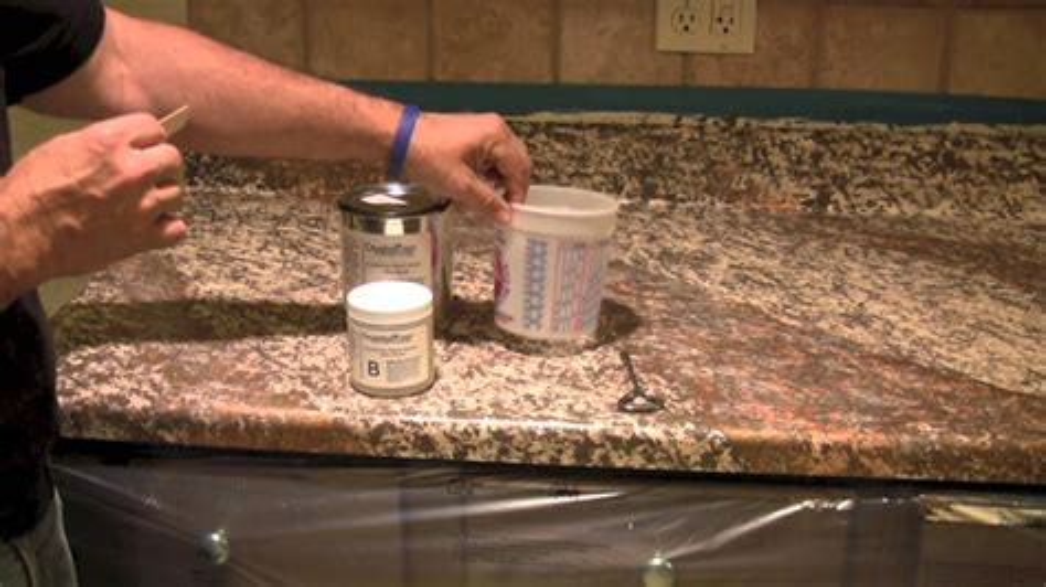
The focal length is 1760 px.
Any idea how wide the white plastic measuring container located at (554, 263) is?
0.1 m
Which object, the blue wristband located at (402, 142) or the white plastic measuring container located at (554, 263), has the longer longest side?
the white plastic measuring container
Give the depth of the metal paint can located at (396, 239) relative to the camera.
1.7 m
